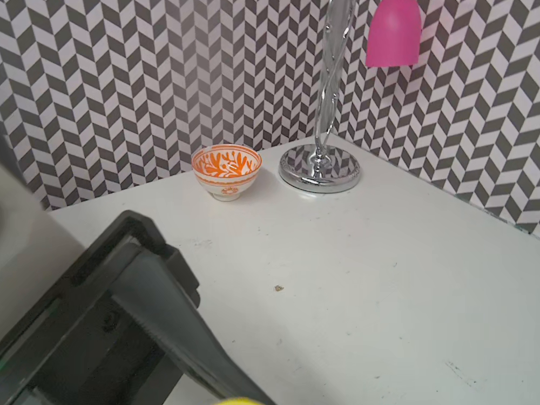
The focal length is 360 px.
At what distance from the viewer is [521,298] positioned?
49.8 cm

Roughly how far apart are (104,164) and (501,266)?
0.630 metres

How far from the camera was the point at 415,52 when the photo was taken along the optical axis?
2.126ft

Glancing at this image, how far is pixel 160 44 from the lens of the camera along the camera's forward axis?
1.951 ft

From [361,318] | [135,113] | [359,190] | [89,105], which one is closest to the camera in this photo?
[361,318]

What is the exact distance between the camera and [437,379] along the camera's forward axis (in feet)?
1.241

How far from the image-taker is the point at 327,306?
440mm

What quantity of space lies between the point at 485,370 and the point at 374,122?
49.4cm

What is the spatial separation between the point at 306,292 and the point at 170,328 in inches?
14.06

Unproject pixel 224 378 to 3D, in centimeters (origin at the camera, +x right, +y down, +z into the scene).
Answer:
(-1.4, 5.1, 10.7)

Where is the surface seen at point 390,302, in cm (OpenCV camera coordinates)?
(14.2, 11.6, 46.0)

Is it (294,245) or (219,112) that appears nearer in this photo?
(294,245)

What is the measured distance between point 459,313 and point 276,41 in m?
0.540

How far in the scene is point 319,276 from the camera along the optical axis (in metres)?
0.482

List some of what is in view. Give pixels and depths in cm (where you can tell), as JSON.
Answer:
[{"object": "glazed orange-and-white bowl", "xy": [226, 168]}, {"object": "glossy pink goblet", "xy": [395, 26], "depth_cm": 62.7}, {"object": "mirror-polished chrome metal stand", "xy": [321, 170]}]

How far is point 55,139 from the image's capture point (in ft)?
1.794

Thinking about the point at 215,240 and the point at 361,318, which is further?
the point at 215,240

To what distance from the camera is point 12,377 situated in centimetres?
10.0
